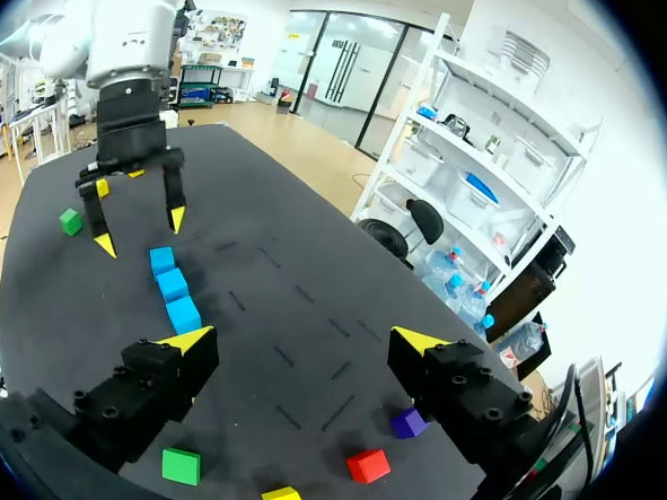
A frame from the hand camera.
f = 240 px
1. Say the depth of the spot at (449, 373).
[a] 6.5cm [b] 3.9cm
[a]
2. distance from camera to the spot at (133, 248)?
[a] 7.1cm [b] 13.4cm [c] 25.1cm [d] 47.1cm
[c]
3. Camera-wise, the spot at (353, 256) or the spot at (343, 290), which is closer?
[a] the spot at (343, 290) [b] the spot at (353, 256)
[a]
